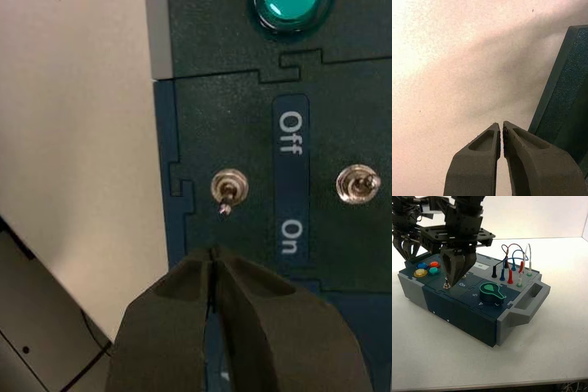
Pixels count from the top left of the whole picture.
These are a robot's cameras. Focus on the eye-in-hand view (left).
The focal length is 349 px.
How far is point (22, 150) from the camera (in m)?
0.280
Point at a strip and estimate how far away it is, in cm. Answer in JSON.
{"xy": [292, 180], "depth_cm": 15.8}
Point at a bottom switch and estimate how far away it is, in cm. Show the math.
Position in the image: (229, 188)
Edge pixels: (221, 169), (237, 204)
Size in the image = sqrt((237 - 221)**2 + (204 - 169)**2) = 38 px
Real size ~ 1.8 cm
Distance from the camera = focal length * real size / size in the image = 349 * 1.8 / 38 = 16.5 cm
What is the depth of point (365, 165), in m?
0.150
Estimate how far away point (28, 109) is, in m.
0.272
